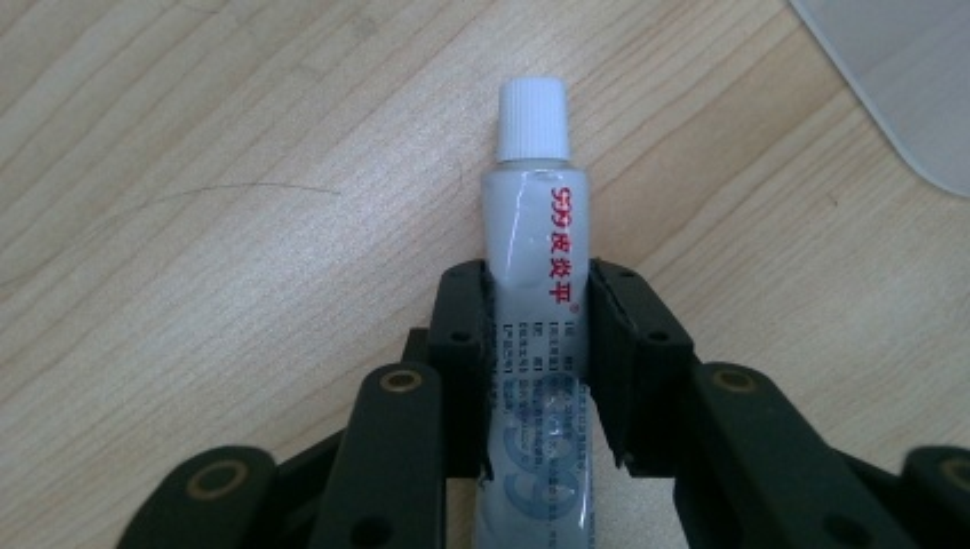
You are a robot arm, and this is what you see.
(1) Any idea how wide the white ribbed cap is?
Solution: 0.012 meters
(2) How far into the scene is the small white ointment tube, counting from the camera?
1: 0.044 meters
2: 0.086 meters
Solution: 2: 0.086 meters
